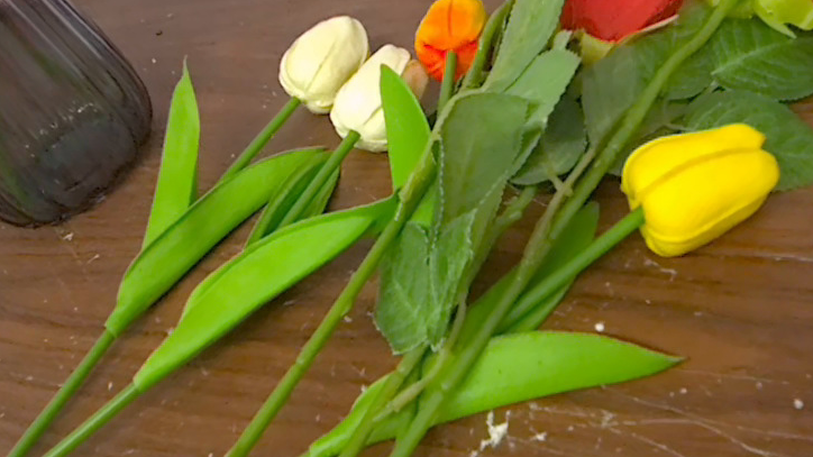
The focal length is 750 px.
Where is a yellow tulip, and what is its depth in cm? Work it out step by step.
Location: (699, 179)
Edge pixels: (637, 209), (769, 154)
Apparent size = √((769 − 637)² + (209 − 154)²) = 143 px
Actual size ≈ 4.2 cm
Distance from the camera = focal length × actual size / apparent size = 750 × 4.2 / 143 = 22.0 cm
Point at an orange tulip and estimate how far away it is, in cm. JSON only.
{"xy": [451, 24], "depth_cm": 32.8}
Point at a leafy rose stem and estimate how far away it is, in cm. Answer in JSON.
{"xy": [459, 360], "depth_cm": 23.1}
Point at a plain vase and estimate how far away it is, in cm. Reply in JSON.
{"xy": [17, 94], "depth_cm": 35.3}
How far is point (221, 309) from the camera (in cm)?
28.0
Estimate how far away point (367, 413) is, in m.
0.233
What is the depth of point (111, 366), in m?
0.312
